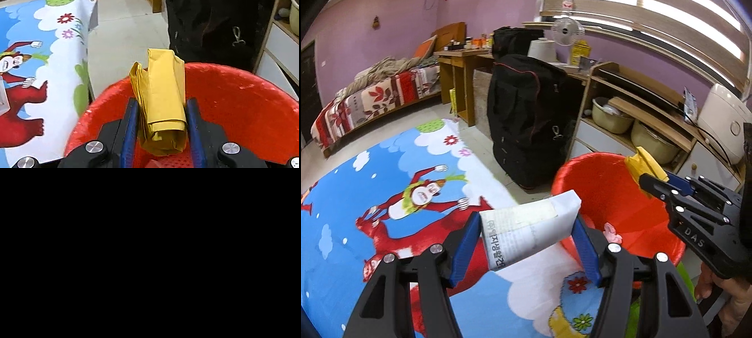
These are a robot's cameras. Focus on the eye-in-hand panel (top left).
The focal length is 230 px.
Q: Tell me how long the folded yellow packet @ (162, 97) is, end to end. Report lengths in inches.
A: About 2.4 inches
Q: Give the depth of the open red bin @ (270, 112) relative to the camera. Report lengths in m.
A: About 0.248 meters
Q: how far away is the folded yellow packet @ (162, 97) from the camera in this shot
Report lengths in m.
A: About 0.110 meters
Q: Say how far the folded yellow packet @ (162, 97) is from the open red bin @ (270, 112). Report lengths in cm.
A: About 19.9 centimeters
